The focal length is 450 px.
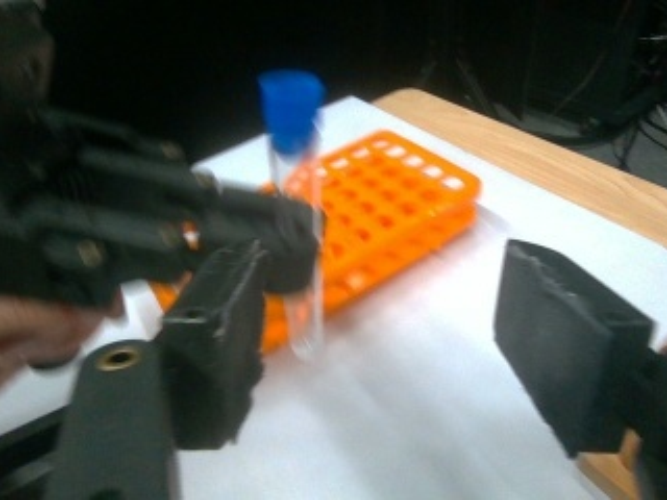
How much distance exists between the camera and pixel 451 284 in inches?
13.15

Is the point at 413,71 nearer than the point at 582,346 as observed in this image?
No

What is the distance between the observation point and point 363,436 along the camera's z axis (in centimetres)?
26.0

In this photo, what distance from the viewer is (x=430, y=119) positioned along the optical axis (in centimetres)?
55.8

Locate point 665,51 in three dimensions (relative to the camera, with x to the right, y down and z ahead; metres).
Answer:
(1.083, -0.649, 1.454)

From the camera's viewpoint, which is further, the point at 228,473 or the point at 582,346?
the point at 228,473

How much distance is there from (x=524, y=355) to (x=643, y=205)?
0.389 metres

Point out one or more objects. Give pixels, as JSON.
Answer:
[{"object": "tube", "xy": [294, 169]}]

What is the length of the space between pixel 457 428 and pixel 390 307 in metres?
0.097

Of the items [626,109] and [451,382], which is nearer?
[451,382]

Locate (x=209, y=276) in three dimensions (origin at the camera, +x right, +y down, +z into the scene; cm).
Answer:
(-2.2, 0.5, 7.9)

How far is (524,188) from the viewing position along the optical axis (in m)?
0.403

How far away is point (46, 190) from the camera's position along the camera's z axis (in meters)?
0.157

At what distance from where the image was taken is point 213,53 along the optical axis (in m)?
1.036

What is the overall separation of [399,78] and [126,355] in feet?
5.332

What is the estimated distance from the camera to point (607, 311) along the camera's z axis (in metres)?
0.073

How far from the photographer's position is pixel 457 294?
32.7 cm

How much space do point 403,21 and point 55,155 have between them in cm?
149.2
